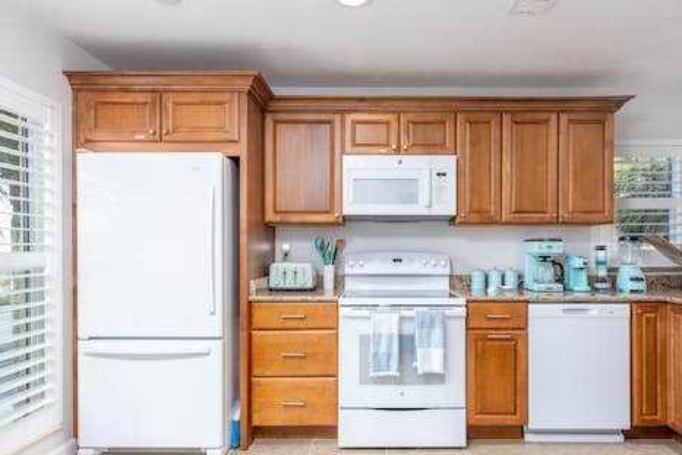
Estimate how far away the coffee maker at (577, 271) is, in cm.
332.2
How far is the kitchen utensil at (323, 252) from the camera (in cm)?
354.7
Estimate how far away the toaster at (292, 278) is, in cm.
331.4
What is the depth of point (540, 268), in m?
3.385
